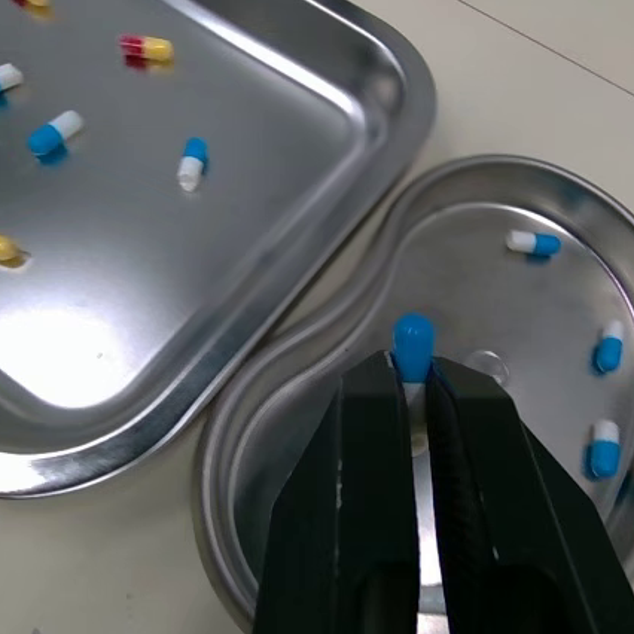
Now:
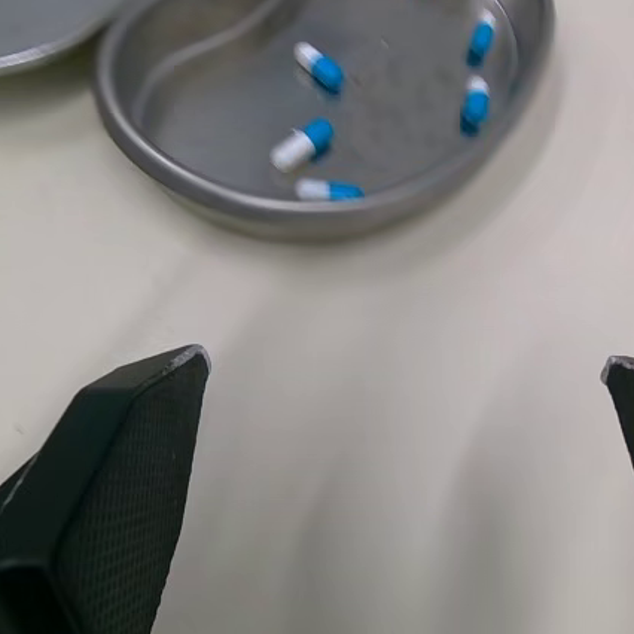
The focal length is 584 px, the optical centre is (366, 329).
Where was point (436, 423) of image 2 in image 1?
out of view
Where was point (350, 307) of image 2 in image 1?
out of view
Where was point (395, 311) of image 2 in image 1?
out of view
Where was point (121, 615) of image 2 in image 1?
on the gripper
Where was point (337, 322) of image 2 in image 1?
out of view
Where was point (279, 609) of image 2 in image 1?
out of view
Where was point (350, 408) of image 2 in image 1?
out of view
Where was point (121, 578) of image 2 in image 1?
on the gripper
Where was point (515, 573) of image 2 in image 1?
out of view
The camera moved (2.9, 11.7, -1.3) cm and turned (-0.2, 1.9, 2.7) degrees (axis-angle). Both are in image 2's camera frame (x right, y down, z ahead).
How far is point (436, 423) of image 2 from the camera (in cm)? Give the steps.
In image 1: out of view, so can't triangulate
Depth ≈ 15.6 cm
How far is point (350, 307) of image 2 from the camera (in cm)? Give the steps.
In image 1: out of view, so can't triangulate
Depth ≈ 16.9 cm
